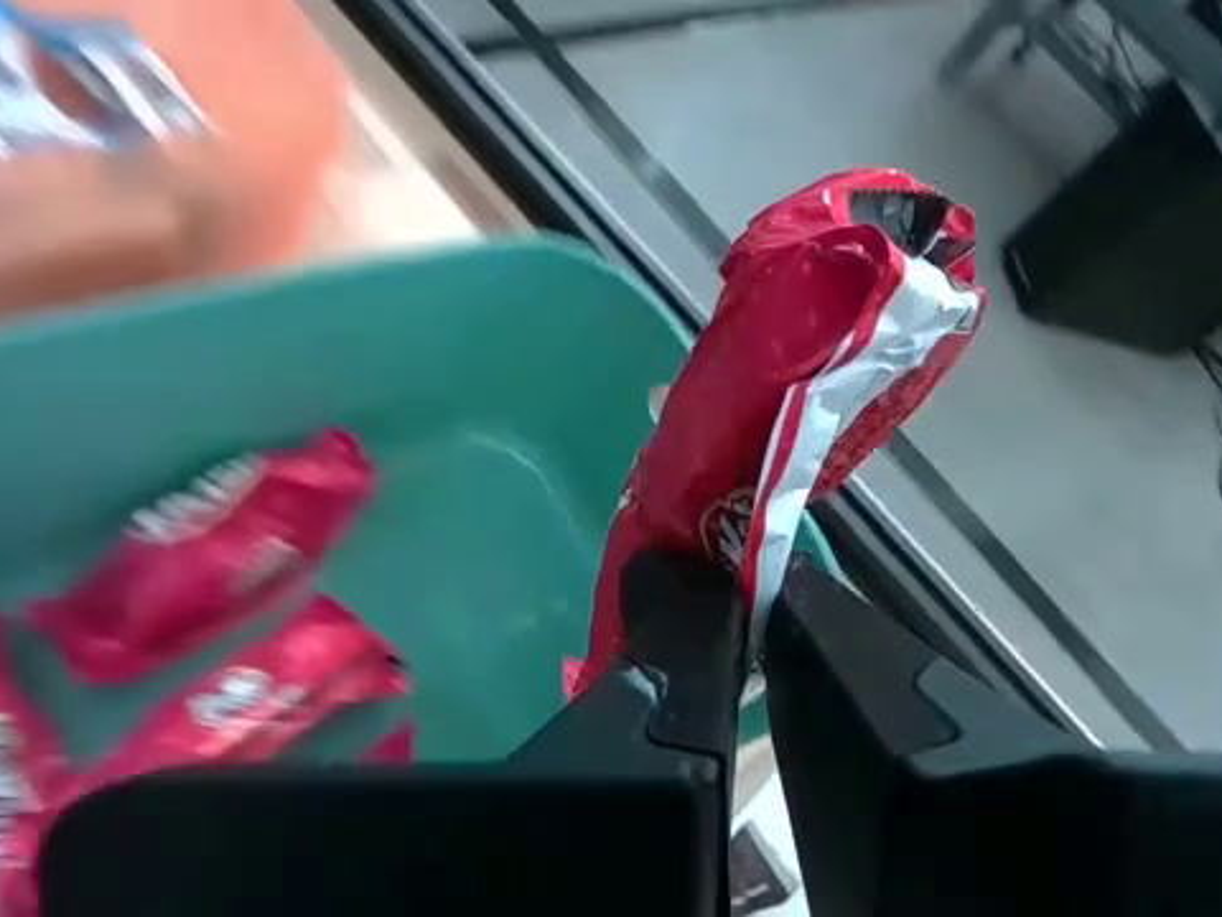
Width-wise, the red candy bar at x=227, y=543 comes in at 3 centimeters.
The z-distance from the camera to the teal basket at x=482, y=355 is 25 centimeters.
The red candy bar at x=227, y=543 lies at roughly 21 centimeters from the camera.
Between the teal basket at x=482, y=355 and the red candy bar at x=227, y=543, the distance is 8 centimeters.
